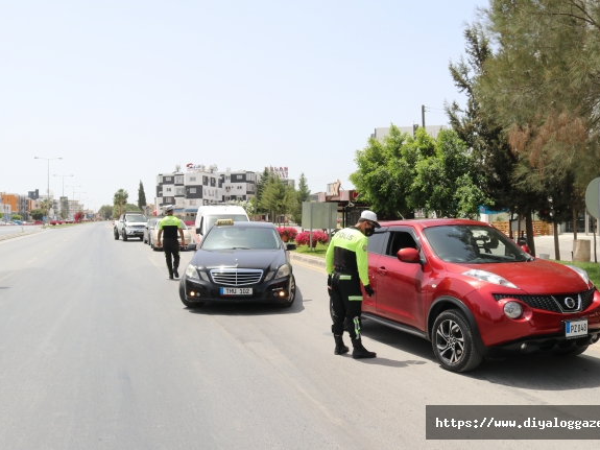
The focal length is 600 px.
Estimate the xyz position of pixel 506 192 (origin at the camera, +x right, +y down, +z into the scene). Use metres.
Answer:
(7.21, -1.13, 20.86)

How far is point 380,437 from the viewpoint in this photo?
4.26 meters

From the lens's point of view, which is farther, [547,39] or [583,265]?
[583,265]

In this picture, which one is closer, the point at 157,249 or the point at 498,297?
the point at 498,297

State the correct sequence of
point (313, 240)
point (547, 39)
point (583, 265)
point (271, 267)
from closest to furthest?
point (271, 267) < point (547, 39) < point (583, 265) < point (313, 240)

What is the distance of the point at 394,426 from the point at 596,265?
13.3 meters

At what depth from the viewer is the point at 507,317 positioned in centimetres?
557

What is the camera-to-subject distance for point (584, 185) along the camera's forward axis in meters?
14.1

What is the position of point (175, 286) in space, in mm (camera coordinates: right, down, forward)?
(-2792, 1386, 13637)

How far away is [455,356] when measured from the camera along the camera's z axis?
6103 mm

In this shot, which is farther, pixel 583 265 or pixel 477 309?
pixel 583 265

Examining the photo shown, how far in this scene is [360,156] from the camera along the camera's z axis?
117 ft

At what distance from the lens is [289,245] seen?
11.6 m

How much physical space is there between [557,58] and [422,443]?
11.6m

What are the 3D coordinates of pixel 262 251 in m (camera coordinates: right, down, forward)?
(-0.68, 0.47, 10.90)

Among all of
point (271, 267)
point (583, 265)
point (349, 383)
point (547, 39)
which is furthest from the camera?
point (583, 265)

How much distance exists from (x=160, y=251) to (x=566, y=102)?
19.3m

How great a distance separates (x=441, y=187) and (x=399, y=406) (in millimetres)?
21399

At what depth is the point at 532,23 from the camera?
13.4 metres

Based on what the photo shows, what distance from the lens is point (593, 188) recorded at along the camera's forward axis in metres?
9.22

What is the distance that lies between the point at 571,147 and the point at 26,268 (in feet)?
49.4

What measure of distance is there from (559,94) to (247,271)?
27.0 ft

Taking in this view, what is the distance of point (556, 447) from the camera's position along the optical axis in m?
4.10
